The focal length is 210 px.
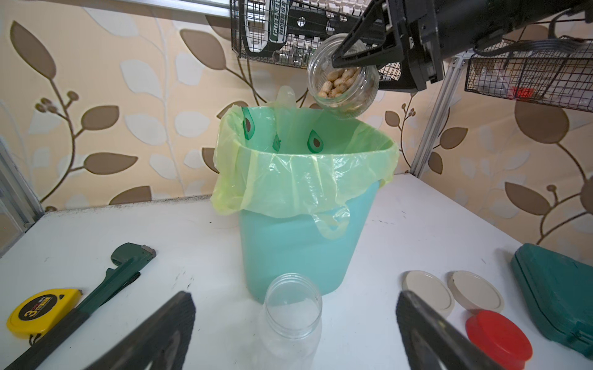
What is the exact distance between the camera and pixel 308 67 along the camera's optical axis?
297mm

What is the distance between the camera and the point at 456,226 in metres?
0.56

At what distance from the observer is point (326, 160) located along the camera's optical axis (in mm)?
199

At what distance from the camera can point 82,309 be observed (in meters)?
0.30

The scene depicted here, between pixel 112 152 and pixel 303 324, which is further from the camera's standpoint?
pixel 112 152

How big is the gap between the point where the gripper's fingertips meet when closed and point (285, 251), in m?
0.18

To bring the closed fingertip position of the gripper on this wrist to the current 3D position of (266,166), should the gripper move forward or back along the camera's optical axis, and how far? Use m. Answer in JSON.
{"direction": "forward", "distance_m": 0.099}

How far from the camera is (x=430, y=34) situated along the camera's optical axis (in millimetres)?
199

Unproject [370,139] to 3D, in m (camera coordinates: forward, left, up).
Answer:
(0.305, -0.110, 0.062)

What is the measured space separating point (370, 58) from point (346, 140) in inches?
5.47

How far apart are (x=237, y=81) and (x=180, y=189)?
31.4cm

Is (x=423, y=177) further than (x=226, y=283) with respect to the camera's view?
Yes

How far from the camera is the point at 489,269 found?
1.460ft

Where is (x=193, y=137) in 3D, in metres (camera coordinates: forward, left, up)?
(0.529, 0.263, 0.115)

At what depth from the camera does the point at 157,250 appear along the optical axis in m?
0.41

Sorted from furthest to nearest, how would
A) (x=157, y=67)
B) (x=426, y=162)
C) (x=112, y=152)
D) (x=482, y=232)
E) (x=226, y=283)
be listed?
(x=426, y=162) → (x=482, y=232) → (x=112, y=152) → (x=157, y=67) → (x=226, y=283)

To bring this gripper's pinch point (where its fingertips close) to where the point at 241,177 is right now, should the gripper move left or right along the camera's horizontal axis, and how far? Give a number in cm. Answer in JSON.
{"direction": "left", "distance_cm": 5.6}

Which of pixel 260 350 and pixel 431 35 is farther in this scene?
pixel 260 350

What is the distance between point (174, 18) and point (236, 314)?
542 mm

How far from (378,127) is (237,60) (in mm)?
491

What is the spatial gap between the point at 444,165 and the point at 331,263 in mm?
711

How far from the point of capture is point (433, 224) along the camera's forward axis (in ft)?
1.85

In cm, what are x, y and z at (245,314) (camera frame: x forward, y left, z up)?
(32.4, 7.9, -19.2)

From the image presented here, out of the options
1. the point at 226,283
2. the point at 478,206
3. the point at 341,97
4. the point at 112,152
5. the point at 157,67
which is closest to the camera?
the point at 341,97

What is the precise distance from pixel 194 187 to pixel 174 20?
0.37m

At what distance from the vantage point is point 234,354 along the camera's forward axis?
0.920 feet

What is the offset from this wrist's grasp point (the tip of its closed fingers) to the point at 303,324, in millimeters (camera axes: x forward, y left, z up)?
(116, -8, -84)
